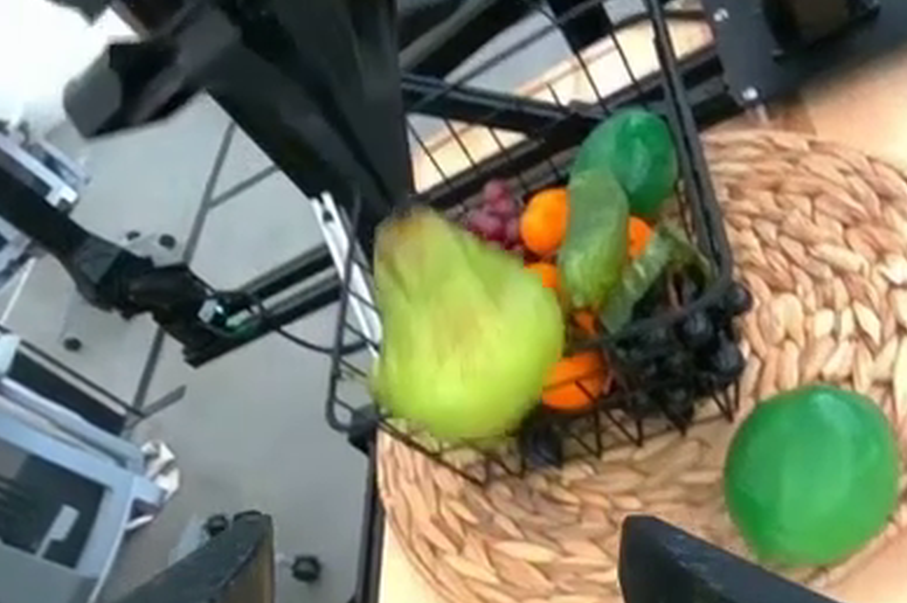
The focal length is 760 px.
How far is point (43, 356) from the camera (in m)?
2.33
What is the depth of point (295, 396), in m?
2.23
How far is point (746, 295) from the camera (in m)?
0.36
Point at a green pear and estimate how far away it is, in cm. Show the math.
Location: (461, 321)
Opposite edges: (467, 442), (470, 234)
Span in pixels = √((470 - 467)² + (442 - 234)²) = 208 px
Physical span ≈ 7.6 cm
Depth = focal length × physical span / span in pixels = 760 × 7.6 / 208 = 27.8 cm
